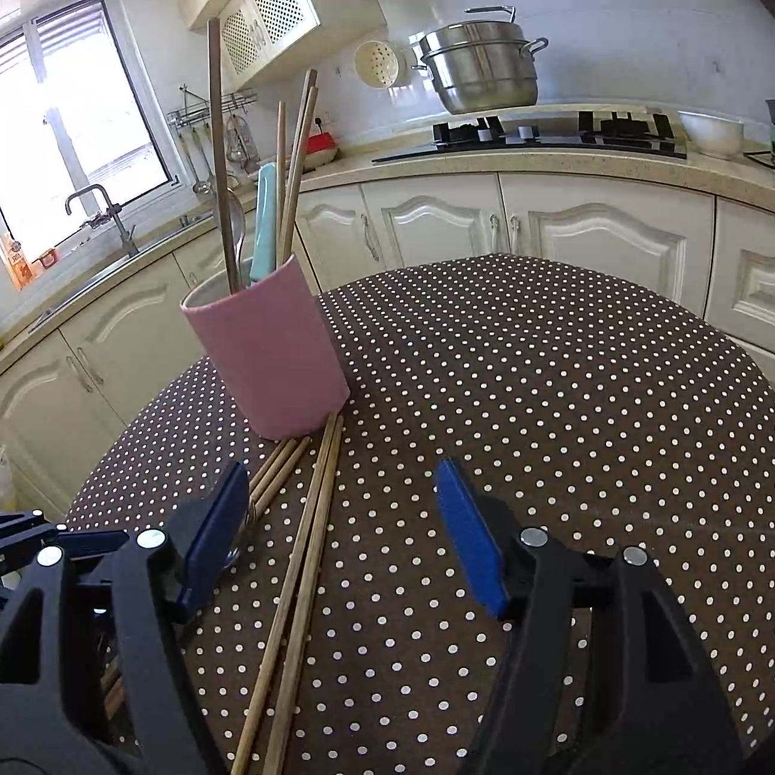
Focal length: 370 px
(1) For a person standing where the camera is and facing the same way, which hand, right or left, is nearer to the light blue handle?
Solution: left
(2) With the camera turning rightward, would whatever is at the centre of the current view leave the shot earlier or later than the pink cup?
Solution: later
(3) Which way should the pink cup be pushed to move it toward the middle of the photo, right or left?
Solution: right
